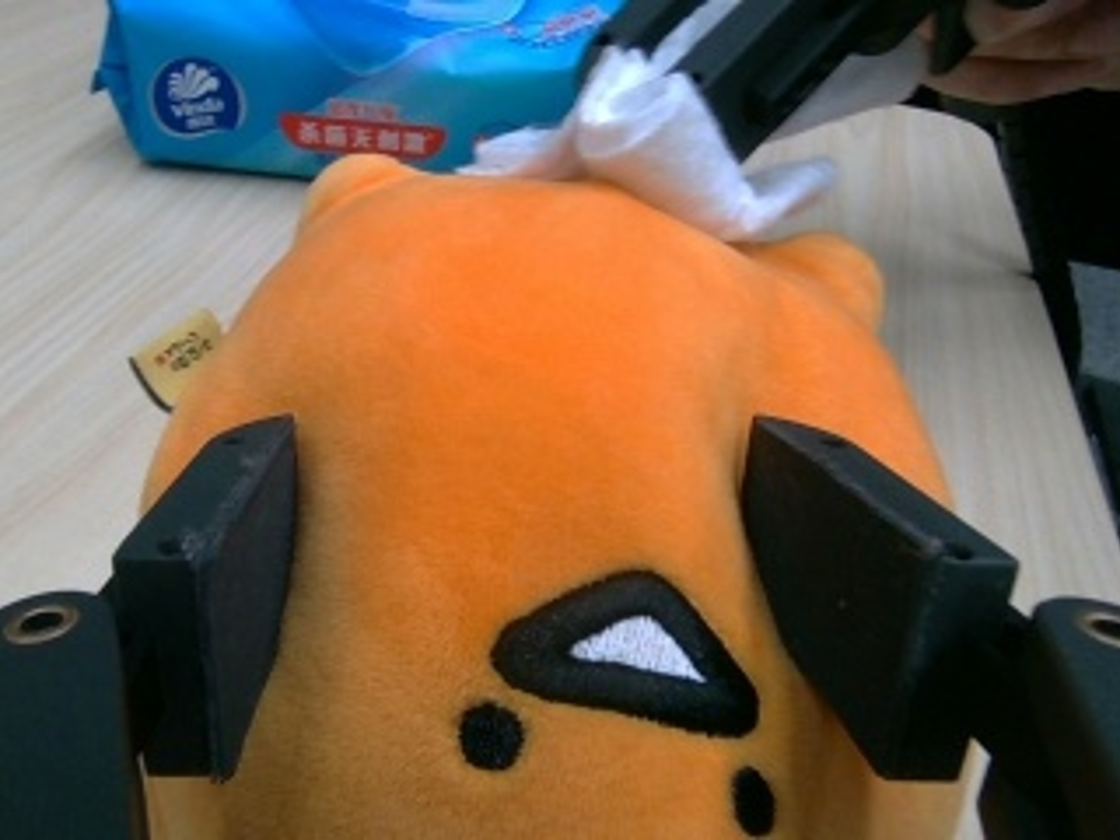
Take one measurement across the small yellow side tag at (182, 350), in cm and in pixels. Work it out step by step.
True size ≈ 1.5 cm
Edges: (144, 389), (216, 317)
Size in pixels = √((216 - 144)² + (389 - 317)²) = 102 px
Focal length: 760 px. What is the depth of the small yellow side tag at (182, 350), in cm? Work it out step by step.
Depth = focal length · true size / size in pixels = 760 · 1.5 / 102 = 11.2 cm
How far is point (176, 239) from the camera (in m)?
0.271
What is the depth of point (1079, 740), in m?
0.052
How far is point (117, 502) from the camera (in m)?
0.188
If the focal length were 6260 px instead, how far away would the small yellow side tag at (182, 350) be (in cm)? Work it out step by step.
Depth = focal length · true size / size in pixels = 6260 · 1.5 / 102 = 92.1 cm
